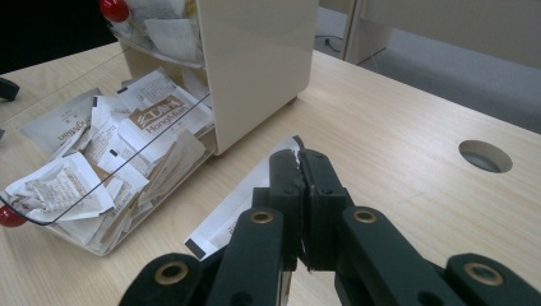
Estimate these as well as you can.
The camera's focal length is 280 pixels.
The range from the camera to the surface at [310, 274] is 7.8 inches.
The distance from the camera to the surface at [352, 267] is 2.6 inches.
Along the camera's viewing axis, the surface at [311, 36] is 11.6 inches out.
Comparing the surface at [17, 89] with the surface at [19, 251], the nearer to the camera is the surface at [19, 251].
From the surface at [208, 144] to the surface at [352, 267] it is 7.6 inches.
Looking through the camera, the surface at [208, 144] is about 9.5 inches away.
